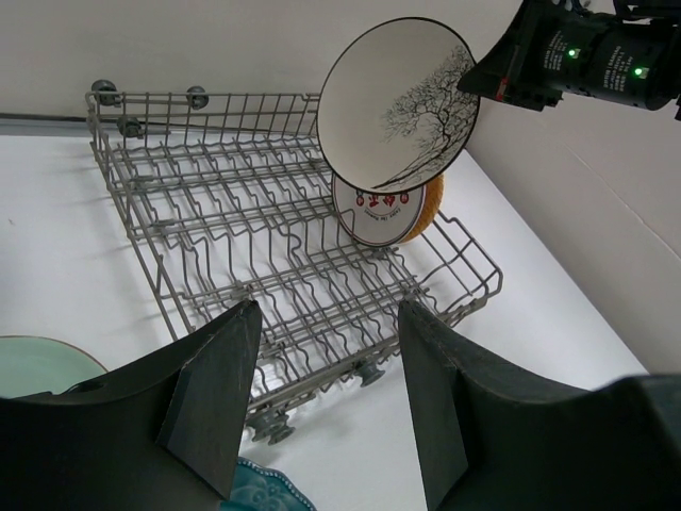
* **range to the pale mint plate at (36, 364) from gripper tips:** 367 mm
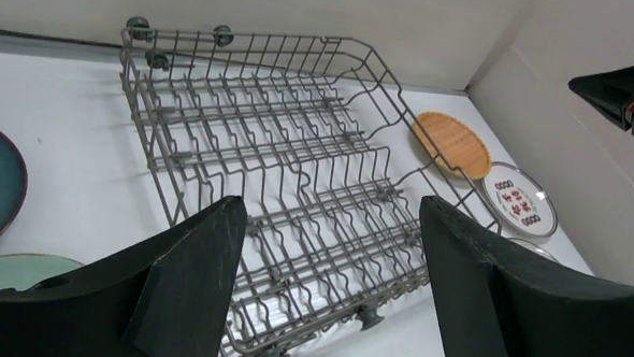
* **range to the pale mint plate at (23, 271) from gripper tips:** 398 mm
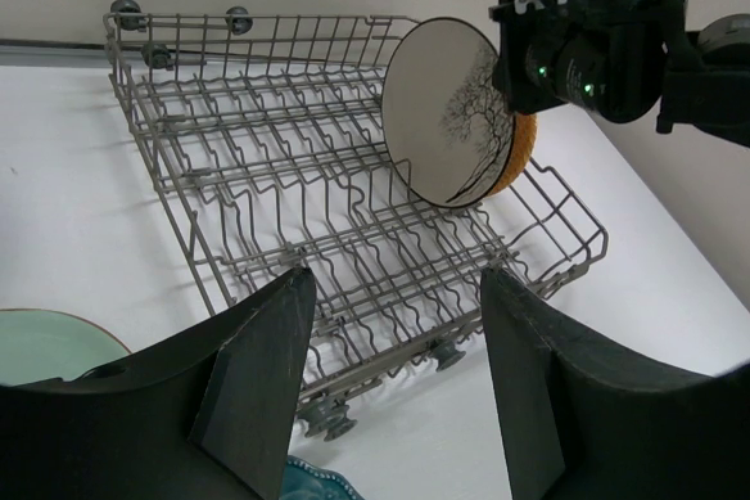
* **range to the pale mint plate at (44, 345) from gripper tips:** 366 mm
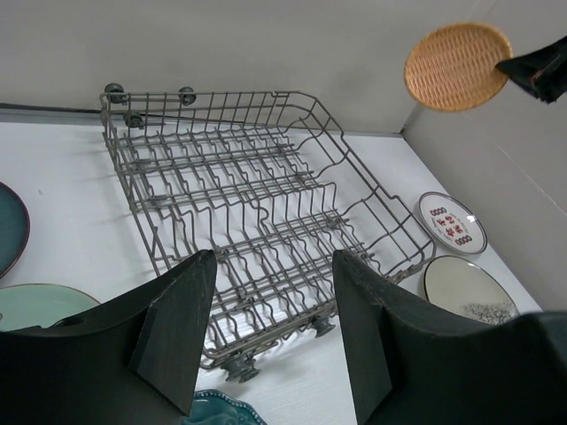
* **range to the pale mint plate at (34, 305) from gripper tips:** 380 mm
